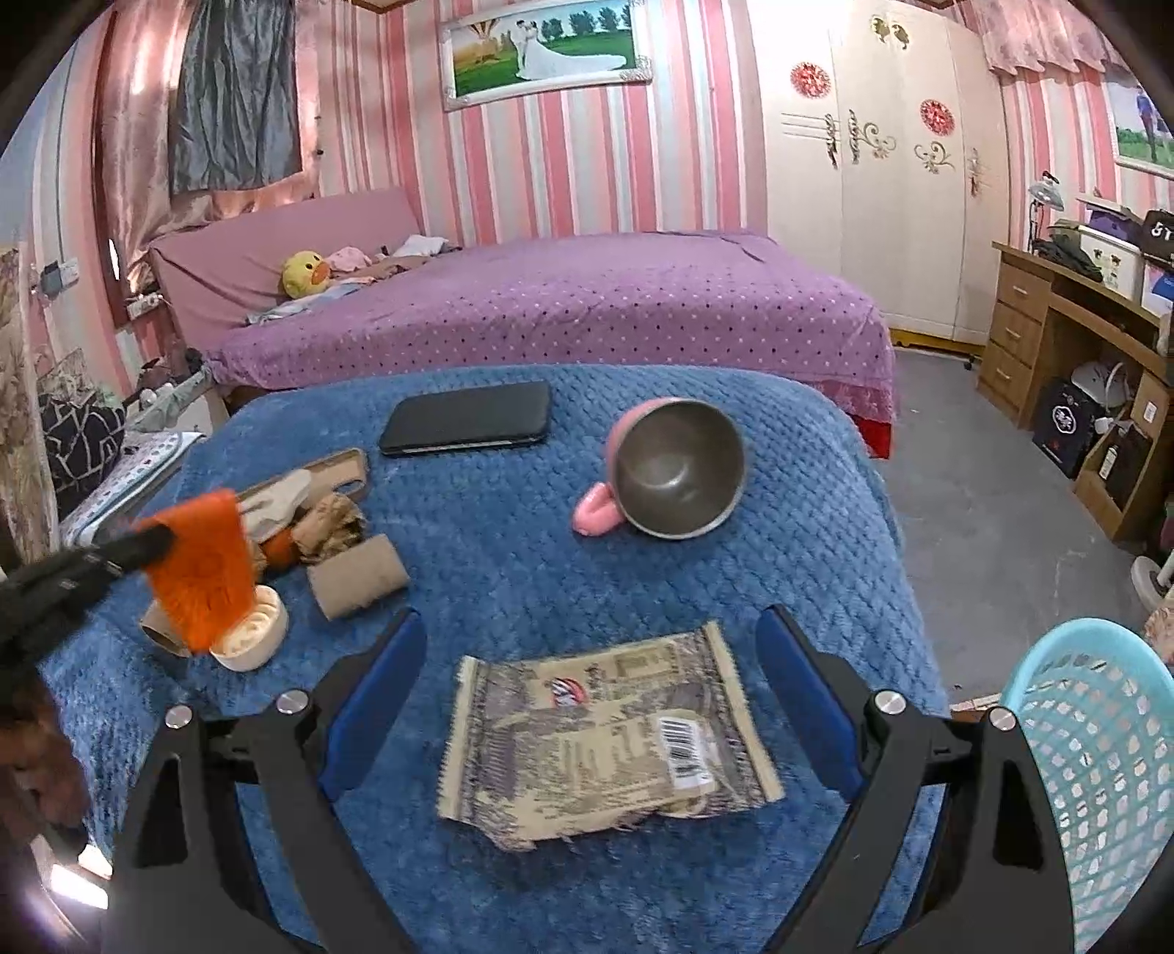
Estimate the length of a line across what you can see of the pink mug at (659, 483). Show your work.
Actual span: about 7.6 cm
Edges: (658, 536), (663, 397)
Span in the image = sqrt((663 - 658)^2 + (536 - 397)^2) = 139 px
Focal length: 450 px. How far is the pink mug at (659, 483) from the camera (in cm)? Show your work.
Distance from the camera = focal length * actual span / span in the image = 450 * 7.6 / 139 = 24.6 cm
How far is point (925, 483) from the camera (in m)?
1.022
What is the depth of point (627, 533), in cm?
26.2
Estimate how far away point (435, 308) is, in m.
1.009
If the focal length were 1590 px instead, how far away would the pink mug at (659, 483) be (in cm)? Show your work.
Distance from the camera = focal length * actual span / span in the image = 1590 * 7.6 / 139 = 86.9 cm
